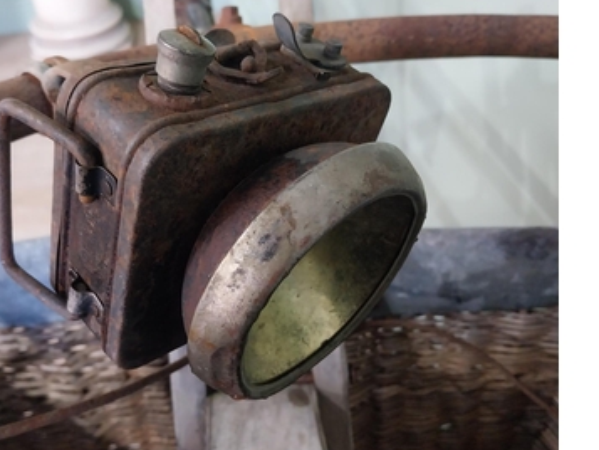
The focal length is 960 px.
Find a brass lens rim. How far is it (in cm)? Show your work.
Pixel: (286, 251)
Edges: (195, 371), (393, 146)
Span in the image = √((393 − 195)² + (371 − 146)²) = 300 px
True span ≈ 10.5 cm
Distance from the camera = focal length × true span / span in the image = 960 × 10.5 / 300 = 33.6 cm
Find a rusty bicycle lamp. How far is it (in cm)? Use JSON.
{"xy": [220, 204], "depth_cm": 35.7}
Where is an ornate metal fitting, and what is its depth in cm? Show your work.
Pixel: (309, 46)
Edges: (274, 20), (341, 68)
Span in the image = √((341 − 274)² + (68 − 20)²) = 82 px
True span ≈ 3.3 cm
Distance from the camera = focal length × true span / span in the image = 960 × 3.3 / 82 = 38.6 cm
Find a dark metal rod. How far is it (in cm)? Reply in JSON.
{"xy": [47, 417], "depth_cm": 51.7}
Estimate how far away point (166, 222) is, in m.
0.352
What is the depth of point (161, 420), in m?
0.661
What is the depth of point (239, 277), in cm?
33.4
